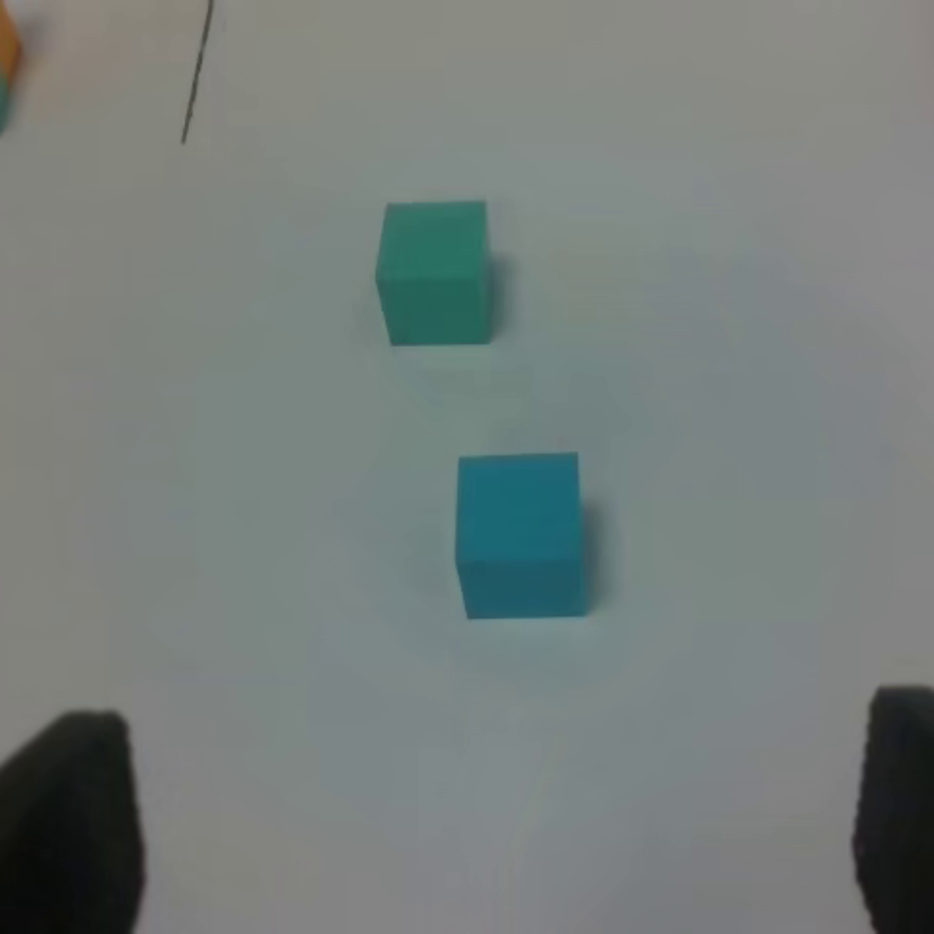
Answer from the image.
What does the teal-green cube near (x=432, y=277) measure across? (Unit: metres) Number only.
0.041
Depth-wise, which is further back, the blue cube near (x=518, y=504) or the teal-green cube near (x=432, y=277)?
teal-green cube
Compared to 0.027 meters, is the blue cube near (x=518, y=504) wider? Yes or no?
yes
